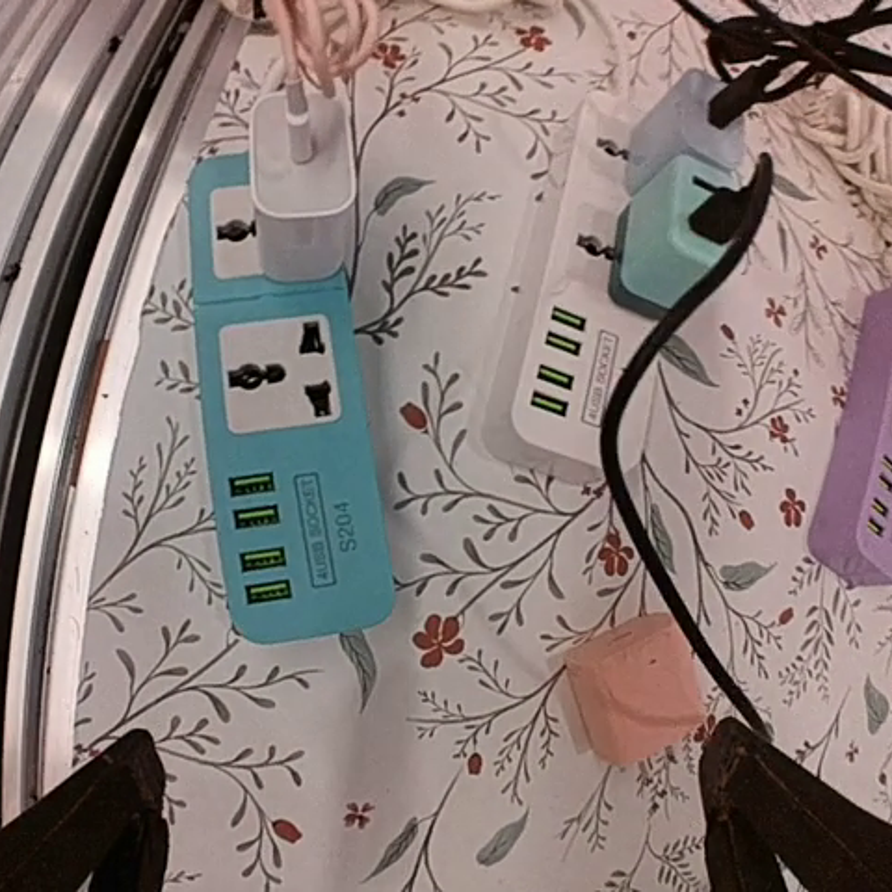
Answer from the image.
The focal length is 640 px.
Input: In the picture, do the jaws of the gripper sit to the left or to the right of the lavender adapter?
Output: left
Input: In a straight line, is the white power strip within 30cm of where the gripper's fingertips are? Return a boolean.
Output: true
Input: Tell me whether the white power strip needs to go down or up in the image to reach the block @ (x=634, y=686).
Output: down
